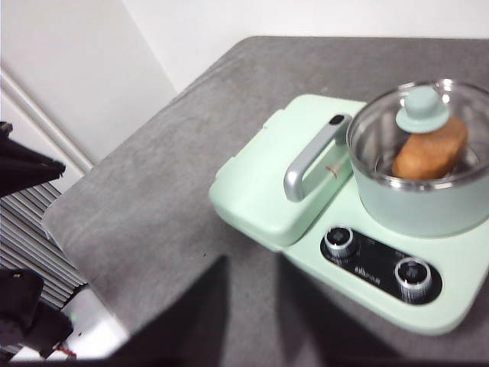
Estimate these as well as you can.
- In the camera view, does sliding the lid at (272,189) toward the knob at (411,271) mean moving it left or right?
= right
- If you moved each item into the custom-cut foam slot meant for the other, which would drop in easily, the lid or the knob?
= the knob
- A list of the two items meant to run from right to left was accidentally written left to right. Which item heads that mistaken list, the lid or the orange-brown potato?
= the lid
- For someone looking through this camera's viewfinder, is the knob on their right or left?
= right
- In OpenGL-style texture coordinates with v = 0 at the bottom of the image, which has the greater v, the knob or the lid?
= the lid
